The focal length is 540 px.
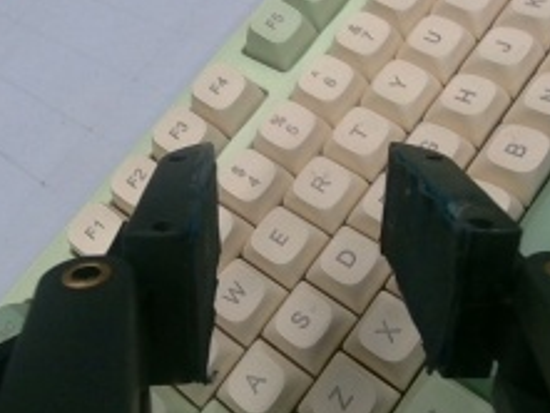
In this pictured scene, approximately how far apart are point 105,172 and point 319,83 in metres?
0.102

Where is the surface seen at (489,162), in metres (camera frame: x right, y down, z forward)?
(0.055, -0.011, 0.137)

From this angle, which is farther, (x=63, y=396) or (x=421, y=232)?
(x=421, y=232)

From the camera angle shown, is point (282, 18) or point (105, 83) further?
point (105, 83)

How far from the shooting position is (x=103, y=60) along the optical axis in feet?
0.825

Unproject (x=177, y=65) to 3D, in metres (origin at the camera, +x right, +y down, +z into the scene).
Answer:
(-0.042, -0.061, 0.235)

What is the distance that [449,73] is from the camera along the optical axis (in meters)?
0.157

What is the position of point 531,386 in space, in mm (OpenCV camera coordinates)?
(36, 25, 73)

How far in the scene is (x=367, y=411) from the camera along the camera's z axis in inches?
4.55

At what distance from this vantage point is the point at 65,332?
63 mm

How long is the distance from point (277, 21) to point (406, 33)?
0.041 m

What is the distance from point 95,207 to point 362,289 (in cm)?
8.0

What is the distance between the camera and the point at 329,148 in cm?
15.3

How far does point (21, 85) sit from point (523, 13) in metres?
0.221

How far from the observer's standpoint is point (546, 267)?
2.99 inches

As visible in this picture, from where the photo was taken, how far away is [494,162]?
136 mm

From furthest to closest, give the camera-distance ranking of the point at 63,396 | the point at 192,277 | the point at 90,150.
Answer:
the point at 90,150
the point at 192,277
the point at 63,396

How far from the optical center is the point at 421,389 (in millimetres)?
117

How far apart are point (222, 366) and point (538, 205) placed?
0.287 ft

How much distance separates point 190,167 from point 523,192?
85 mm

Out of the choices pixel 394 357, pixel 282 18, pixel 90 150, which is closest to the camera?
pixel 394 357

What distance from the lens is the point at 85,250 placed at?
0.151m
